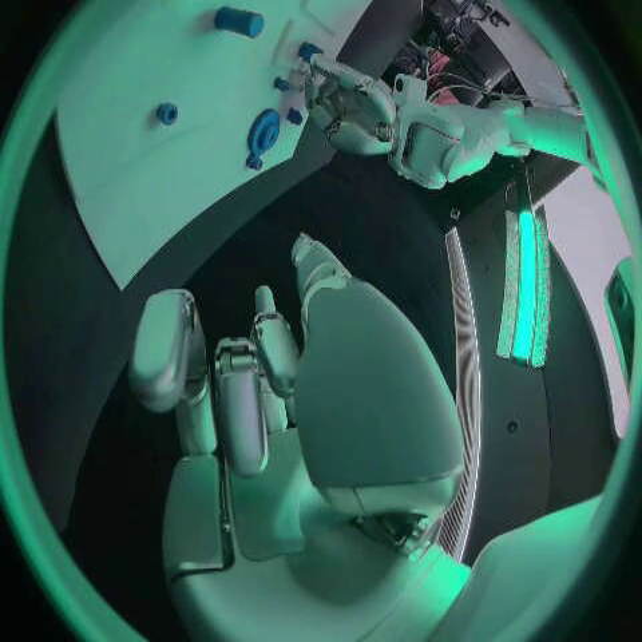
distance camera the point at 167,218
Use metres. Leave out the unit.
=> 0.158
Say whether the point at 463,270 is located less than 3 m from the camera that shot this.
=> Yes
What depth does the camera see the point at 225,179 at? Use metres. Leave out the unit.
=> 0.215
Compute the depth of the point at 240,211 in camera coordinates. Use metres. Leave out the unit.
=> 0.332
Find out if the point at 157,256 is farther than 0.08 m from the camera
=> Yes
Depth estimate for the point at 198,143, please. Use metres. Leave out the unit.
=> 0.132
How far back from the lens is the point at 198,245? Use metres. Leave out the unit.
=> 0.264
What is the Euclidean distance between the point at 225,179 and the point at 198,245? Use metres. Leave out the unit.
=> 0.104
